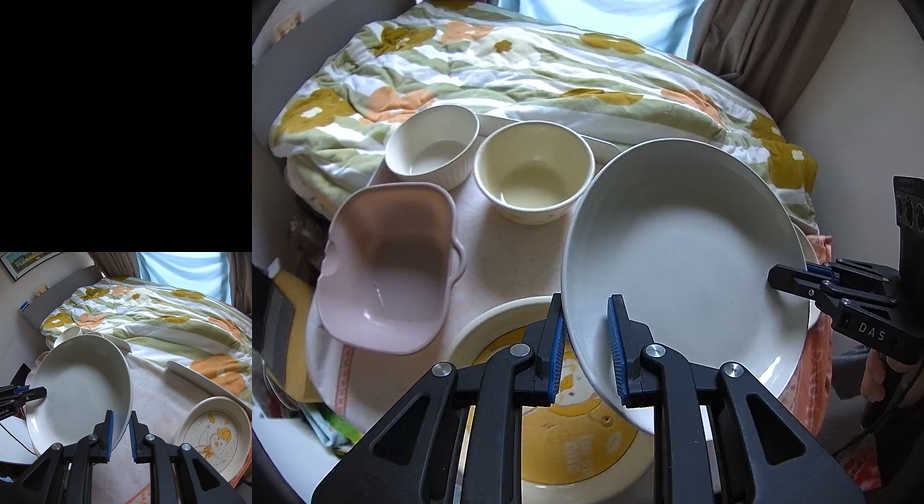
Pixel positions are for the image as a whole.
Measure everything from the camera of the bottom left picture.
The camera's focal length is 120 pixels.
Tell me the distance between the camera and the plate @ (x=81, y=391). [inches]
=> 6.2 in.
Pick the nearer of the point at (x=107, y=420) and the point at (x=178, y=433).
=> The point at (x=107, y=420).
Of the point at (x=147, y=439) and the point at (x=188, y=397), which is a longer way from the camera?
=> The point at (x=188, y=397).
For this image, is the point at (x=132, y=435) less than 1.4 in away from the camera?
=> No.
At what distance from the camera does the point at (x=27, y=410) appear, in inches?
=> 5.5 in.
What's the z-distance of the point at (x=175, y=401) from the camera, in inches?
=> 8.7 in.
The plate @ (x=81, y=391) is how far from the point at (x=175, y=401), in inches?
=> 6.9 in.
